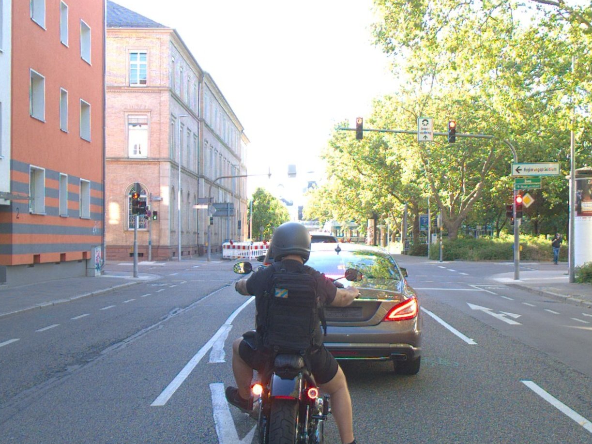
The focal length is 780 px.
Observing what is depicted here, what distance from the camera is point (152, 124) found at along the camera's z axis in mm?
48644

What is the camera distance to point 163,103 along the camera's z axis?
4864cm

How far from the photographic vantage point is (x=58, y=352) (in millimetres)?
10948

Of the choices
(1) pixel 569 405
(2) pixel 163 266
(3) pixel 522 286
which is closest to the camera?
(1) pixel 569 405

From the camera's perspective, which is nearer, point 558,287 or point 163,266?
point 558,287

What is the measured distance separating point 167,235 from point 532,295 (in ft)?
99.1

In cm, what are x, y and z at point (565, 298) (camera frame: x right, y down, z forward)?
(745, 203, 2127)

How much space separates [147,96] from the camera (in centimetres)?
4868

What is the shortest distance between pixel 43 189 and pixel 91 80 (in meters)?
6.61

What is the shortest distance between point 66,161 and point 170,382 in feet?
64.7

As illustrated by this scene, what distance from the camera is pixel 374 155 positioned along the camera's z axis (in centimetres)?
7003

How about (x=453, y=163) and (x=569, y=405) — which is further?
(x=453, y=163)

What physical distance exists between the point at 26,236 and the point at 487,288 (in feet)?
46.6

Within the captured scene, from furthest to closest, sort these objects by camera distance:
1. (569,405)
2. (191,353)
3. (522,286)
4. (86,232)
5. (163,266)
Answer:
(163,266) → (86,232) → (522,286) → (191,353) → (569,405)

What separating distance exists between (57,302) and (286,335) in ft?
50.1

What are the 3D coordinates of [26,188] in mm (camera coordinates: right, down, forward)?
(-7847, -928, 23165)

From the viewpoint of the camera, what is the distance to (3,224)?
72.8 feet

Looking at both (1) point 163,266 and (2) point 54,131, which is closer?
(2) point 54,131

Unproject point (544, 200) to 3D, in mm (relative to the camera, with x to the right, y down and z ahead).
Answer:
(19383, -1593, 60175)

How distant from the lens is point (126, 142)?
48.7 metres

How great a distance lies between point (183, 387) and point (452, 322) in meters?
7.45

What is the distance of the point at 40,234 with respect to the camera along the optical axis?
80.1 ft

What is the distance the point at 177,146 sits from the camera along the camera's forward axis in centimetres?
5177
